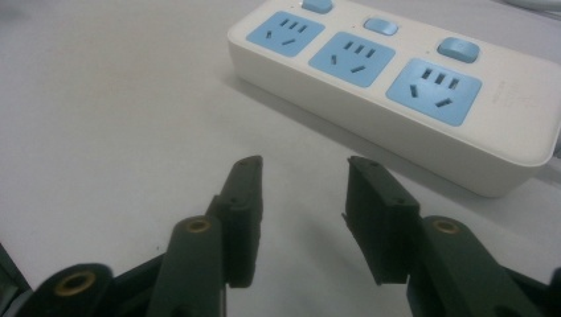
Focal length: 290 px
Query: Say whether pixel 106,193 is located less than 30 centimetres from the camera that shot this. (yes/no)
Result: Yes.
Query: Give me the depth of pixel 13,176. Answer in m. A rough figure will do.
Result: 0.16 metres.
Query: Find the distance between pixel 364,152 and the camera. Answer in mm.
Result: 152 millimetres.
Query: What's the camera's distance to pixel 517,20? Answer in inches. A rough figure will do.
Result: 8 inches.
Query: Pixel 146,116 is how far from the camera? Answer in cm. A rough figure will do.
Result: 17 centimetres.
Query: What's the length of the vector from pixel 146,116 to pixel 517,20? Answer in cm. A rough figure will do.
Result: 26 centimetres.
